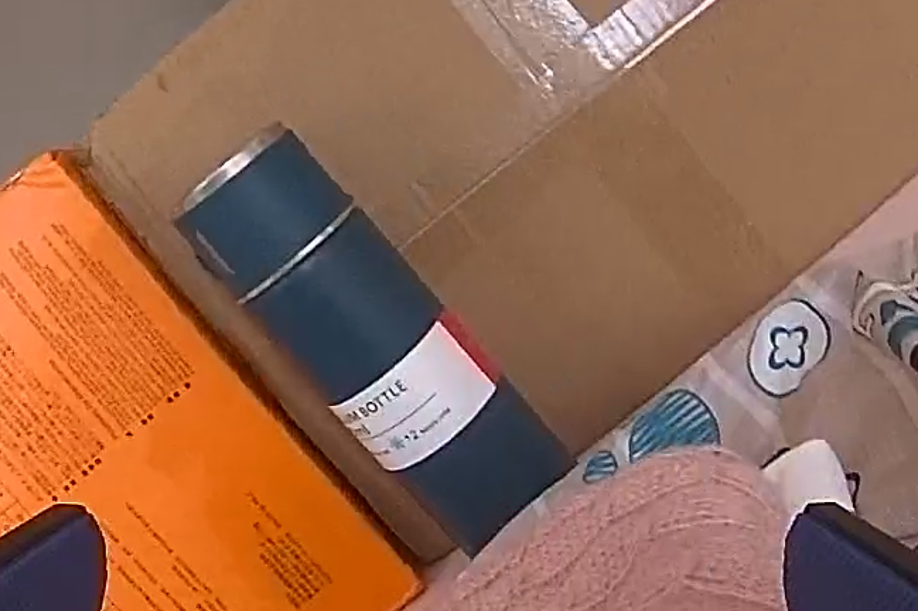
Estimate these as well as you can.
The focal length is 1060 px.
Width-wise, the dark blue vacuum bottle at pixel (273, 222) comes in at 5.9 centimetres.
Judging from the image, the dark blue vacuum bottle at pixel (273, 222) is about 18.7 centimetres long.
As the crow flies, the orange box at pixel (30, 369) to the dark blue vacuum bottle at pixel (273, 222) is 16.4 centimetres.
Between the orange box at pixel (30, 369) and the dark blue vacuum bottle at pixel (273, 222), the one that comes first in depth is the dark blue vacuum bottle.
